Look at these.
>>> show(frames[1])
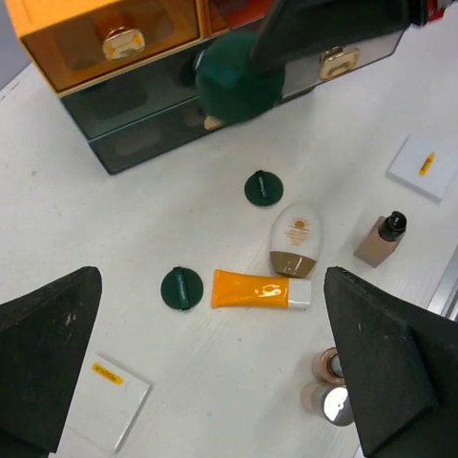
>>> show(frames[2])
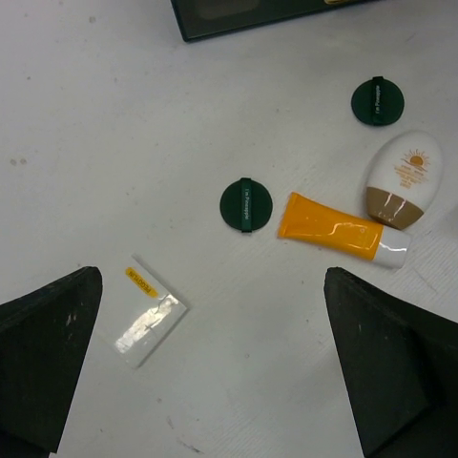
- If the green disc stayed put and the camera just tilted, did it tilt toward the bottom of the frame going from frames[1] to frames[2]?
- Yes
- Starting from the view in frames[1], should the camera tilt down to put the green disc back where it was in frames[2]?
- Yes
